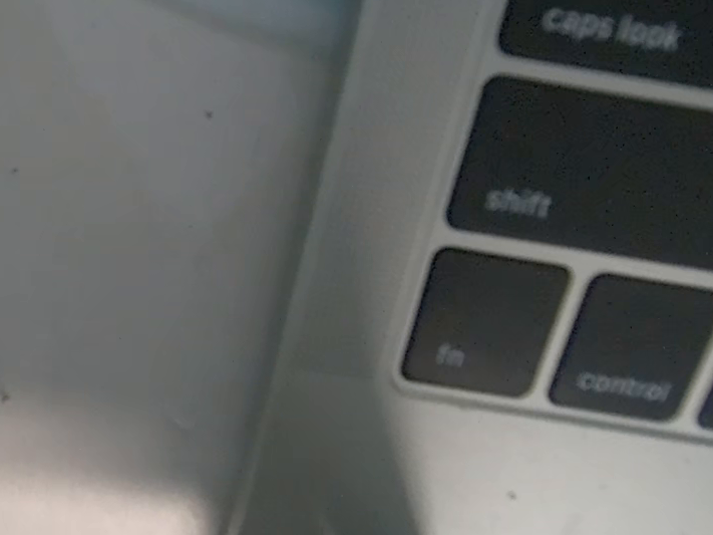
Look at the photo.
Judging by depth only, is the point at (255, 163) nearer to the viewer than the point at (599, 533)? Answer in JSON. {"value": true}
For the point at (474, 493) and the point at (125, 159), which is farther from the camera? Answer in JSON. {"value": "point at (474, 493)"}
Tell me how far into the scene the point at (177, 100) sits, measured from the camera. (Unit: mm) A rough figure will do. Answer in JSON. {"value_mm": 79}
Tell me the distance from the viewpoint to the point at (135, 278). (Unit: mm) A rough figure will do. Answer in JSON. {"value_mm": 84}
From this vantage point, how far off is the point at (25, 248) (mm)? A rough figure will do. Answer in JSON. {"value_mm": 78}
